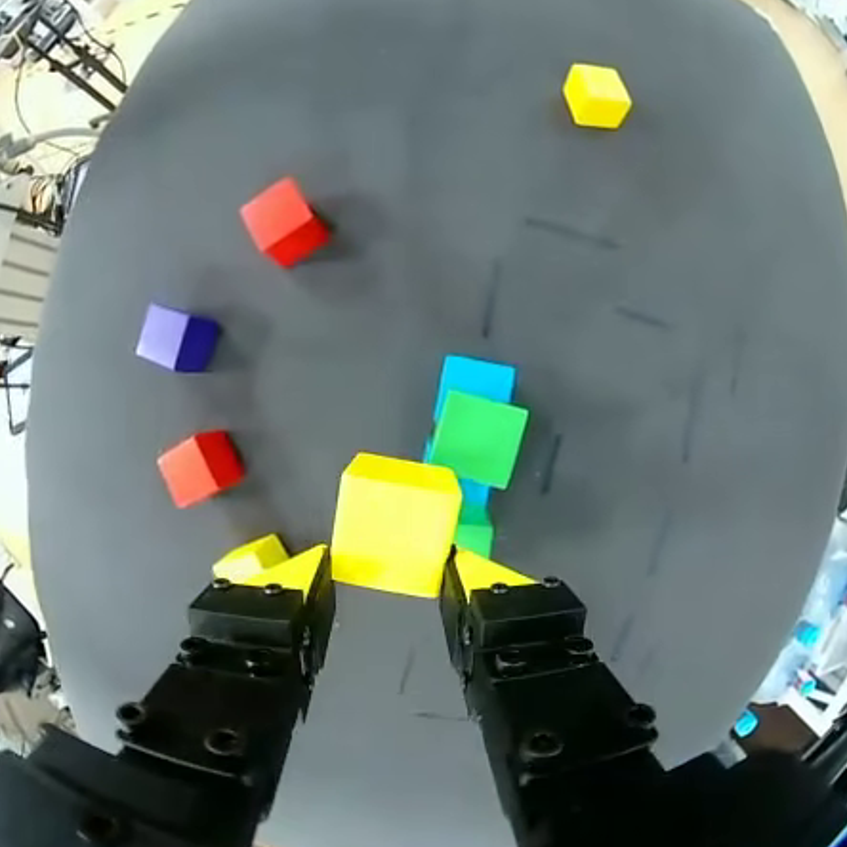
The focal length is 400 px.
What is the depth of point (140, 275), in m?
0.211
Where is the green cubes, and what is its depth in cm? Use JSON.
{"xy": [479, 439], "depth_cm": 13.9}
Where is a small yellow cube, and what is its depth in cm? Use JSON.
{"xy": [393, 517], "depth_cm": 9.5}
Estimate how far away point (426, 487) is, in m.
0.097
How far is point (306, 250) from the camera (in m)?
0.196
